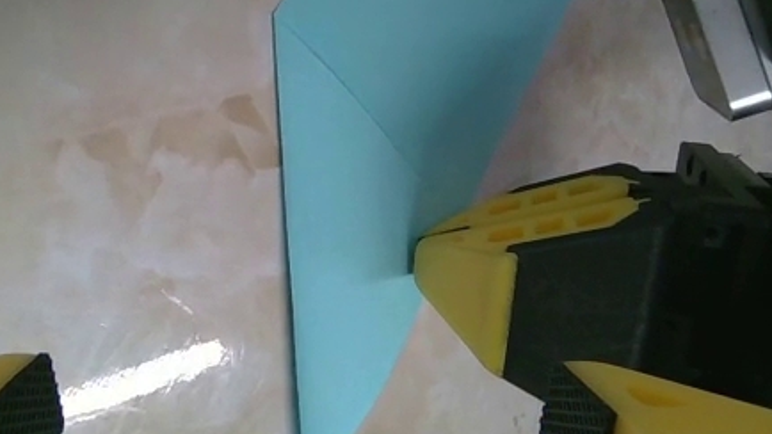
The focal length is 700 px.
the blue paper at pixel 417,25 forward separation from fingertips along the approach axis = 6 inches.
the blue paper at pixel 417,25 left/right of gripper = Right.
